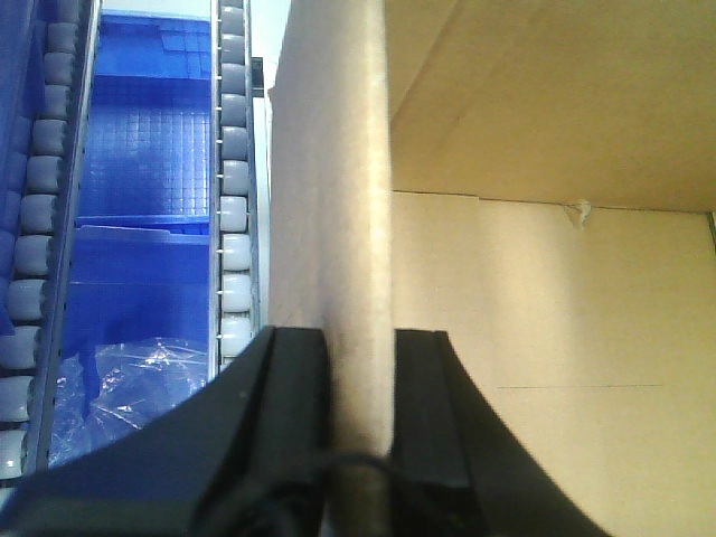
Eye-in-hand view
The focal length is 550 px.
From the viewpoint of this photo, the spot at (675,239) is 40.6 cm away.
Depth-wise, of the spot at (668,21) and the spot at (328,288), the nearer is the spot at (328,288).
As the crow flies, the spot at (491,414) to the spot at (675,239) is 38.8 cm.
Looking through the camera, the spot at (463,225) is about 37.0 cm away.
Measured from the camera, the spot at (491,414) is 8.7 cm away.
The real-world distance between the spot at (328,288) and the spot at (668,21) is approximately 20.9 cm.
